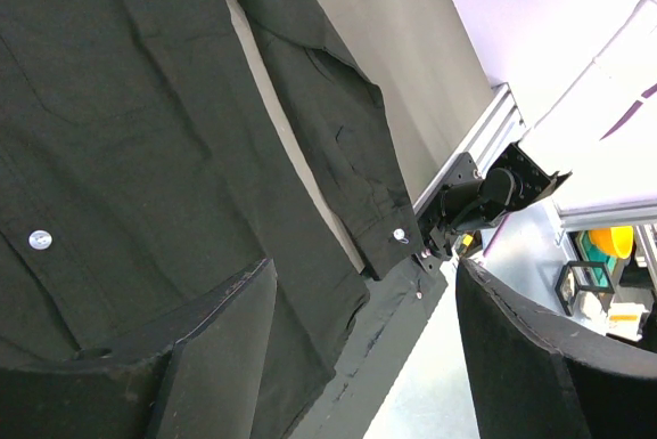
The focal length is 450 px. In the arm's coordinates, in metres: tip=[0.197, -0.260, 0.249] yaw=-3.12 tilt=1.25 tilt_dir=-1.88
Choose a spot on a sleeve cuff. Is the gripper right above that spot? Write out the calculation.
Sleeve cuff: pixel (391, 237)
Going straight down, the gripper lands at: (140, 295)
Gap right in the image ≈ 0.248 m
Gap up in the image ≈ 0.072 m
Image right, in the arm's axes = (cos(yaw), sin(yaw)) = (cos(-3.12), sin(-3.12)) = (-1.000, -0.022)
Image up, in the arm's axes = (-sin(yaw), cos(yaw)) = (0.022, -1.000)
Move = gap right · image right + gap up · image up = 0.248 · (-1.000, -0.022) + 0.072 · (0.022, -1.000) = (-0.246, -0.077) m
New position = tip + move = (0.197, -0.260) + (-0.246, -0.077) = (-0.049, -0.337) m
Length of the move = √((-0.246)² + (-0.077)²) = 0.258 m
Lined up (within 0.02 m)? 0.258 ≥ 0.02, so no
